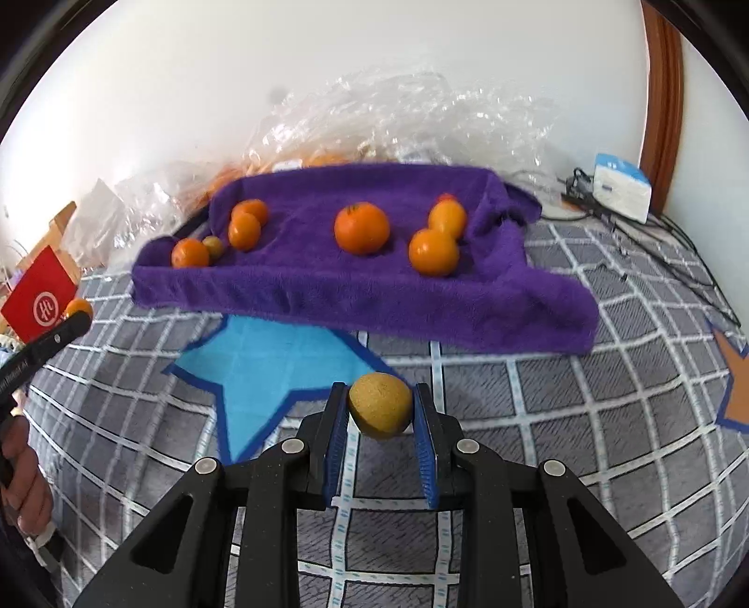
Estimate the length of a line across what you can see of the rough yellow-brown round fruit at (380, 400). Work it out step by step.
True span ~ 2.7 cm
Edge pixels: (379, 372), (382, 439)
Apparent span = sqrt((382 - 379)**2 + (439 - 372)**2) = 67 px
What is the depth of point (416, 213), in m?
0.26
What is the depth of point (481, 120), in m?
0.30
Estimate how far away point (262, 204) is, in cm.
26.5
